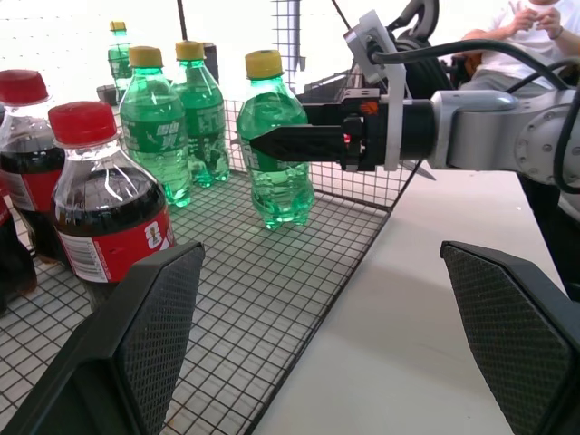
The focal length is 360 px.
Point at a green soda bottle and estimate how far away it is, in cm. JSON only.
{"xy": [196, 86], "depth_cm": 38.5}
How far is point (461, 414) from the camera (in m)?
0.21
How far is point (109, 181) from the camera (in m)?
0.19
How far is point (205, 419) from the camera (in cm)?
20.3
